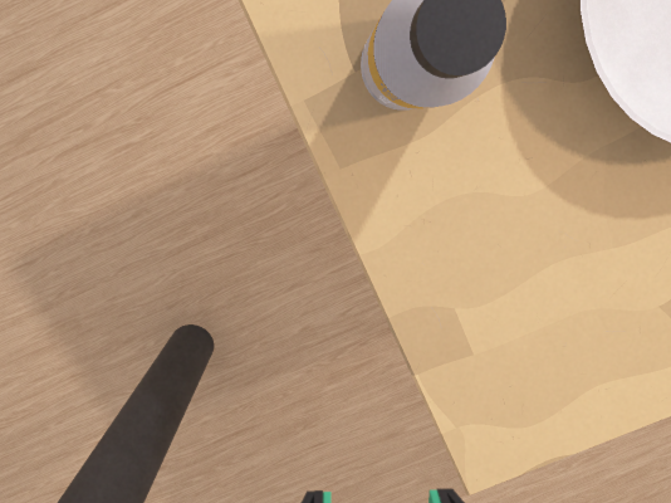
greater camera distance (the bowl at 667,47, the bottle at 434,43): The bowl
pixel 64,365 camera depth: 40.7 inches
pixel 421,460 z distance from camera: 44.1 inches
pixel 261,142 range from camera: 36.8 inches
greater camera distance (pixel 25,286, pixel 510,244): Pixel 25,286
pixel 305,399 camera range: 42.2 inches
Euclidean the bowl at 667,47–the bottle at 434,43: 7.5 inches
